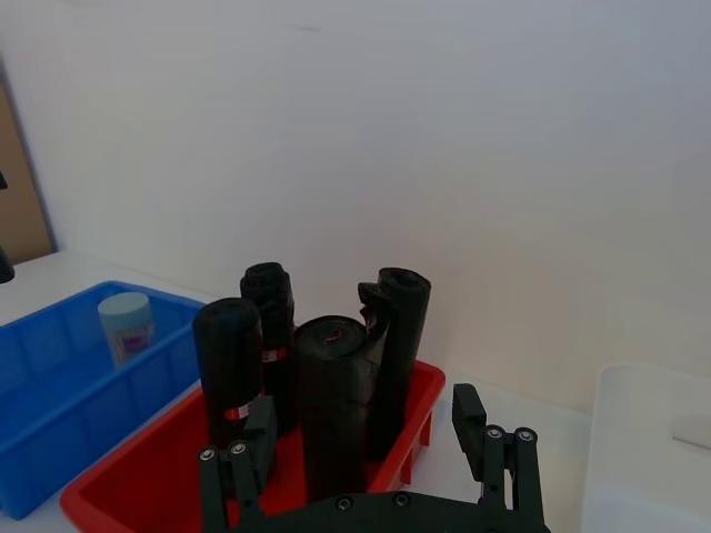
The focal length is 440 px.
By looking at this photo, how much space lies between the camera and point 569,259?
0.39m

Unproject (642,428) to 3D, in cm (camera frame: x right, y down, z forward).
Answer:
(21.0, 11.7, 31.5)

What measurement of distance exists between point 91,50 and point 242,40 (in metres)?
0.27

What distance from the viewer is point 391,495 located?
0.11m

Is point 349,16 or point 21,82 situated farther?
point 21,82

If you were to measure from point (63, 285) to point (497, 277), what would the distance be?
2.152 feet

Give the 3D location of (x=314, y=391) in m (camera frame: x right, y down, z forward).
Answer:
(-0.023, 0.072, 0.254)

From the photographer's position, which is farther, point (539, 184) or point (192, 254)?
point (192, 254)

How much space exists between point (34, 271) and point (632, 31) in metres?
0.87

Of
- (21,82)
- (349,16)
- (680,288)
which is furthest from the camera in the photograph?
(21,82)

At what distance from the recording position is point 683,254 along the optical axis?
1.122ft

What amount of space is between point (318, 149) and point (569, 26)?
25.5 centimetres

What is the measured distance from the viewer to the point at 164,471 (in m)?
0.33

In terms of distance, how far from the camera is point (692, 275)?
34.4cm

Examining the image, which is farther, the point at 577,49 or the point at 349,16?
the point at 349,16

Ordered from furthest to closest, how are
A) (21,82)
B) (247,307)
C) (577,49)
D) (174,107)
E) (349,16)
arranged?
(21,82) → (174,107) → (349,16) → (577,49) → (247,307)

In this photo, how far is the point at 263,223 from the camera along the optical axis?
1.815ft

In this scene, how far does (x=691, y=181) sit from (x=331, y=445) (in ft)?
1.06

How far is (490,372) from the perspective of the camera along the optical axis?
471mm

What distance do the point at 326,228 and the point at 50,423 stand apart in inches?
12.32

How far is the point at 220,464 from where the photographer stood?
14.1 centimetres

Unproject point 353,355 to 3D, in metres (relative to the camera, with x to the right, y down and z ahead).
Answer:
(0.000, 0.050, 0.248)

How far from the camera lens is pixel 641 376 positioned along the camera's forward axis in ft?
1.01
